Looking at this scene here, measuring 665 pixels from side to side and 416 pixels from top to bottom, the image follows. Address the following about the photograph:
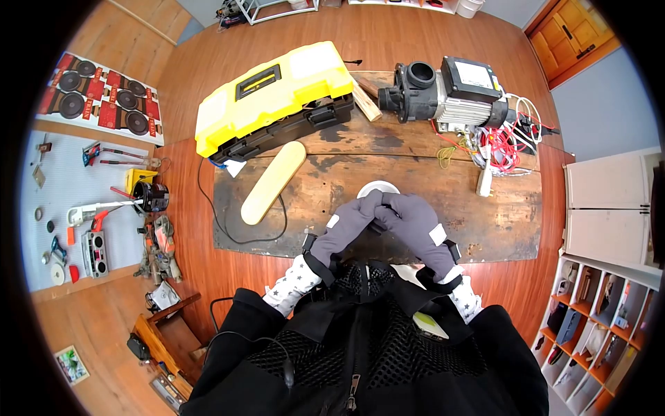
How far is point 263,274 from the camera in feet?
4.76

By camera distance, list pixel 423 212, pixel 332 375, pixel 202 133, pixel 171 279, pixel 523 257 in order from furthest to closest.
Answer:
1. pixel 171 279
2. pixel 523 257
3. pixel 202 133
4. pixel 423 212
5. pixel 332 375

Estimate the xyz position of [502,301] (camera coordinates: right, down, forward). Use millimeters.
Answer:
(1444, 789, 1422)

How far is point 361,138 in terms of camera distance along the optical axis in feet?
1.91

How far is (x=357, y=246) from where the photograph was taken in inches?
23.76

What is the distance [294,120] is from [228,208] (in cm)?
37.5

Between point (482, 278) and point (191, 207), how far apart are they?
2489 millimetres

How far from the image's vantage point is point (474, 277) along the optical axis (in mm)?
1360

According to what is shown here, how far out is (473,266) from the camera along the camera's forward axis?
1329 millimetres

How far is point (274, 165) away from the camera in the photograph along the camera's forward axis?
0.60 meters

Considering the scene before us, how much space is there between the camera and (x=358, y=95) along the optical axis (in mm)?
553

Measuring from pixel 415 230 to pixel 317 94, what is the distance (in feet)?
1.07

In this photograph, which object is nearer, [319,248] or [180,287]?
[319,248]

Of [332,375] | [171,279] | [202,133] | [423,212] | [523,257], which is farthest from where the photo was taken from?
[171,279]

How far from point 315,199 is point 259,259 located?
3.578 feet

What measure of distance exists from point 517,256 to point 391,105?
0.65 meters

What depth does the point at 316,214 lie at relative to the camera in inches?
23.59

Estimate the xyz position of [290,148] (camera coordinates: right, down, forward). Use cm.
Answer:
(-15.9, -19.5, 59.1)

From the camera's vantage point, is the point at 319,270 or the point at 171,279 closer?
the point at 319,270

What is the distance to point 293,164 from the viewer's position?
0.59m

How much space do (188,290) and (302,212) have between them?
1834mm

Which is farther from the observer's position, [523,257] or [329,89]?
[523,257]

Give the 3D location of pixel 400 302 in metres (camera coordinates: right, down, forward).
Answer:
(0.079, 0.123, 0.274)
